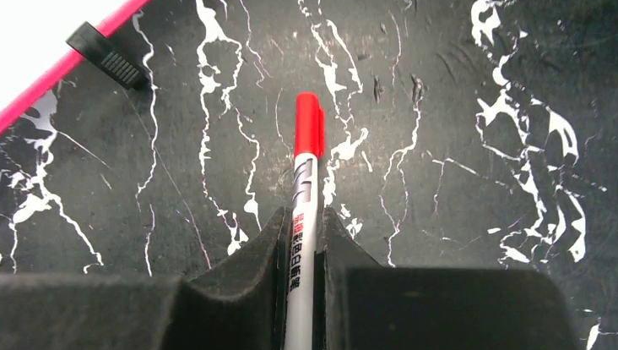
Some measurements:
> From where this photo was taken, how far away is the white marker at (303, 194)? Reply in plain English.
The distance from the camera to the white marker at (303, 194) comes out to 14.4 cm.
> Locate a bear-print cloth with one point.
I don't see the bear-print cloth anywhere in the frame.
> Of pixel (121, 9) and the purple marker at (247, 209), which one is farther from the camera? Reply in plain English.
The camera can't see the purple marker from here.
